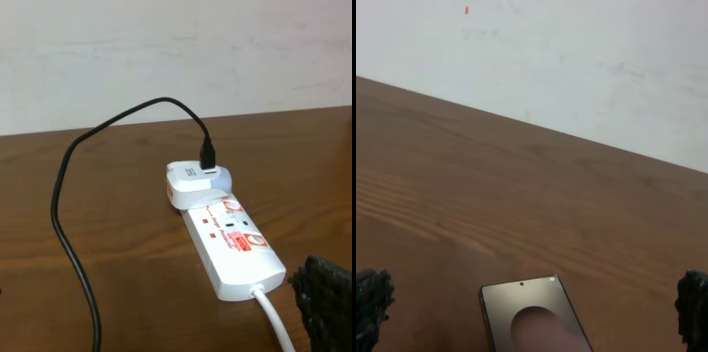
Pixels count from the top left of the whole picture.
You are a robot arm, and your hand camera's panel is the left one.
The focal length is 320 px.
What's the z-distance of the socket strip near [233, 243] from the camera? About 31.1 cm
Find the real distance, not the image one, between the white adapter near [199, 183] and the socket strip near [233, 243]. About 7.2 cm
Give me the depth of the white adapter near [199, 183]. About 34.4 cm
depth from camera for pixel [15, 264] About 30.8 cm
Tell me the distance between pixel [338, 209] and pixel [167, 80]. About 35.9 cm
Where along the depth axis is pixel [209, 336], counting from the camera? About 25.8 cm
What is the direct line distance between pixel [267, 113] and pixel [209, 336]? About 50.7 cm
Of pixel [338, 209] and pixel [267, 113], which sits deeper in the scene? Pixel [267, 113]
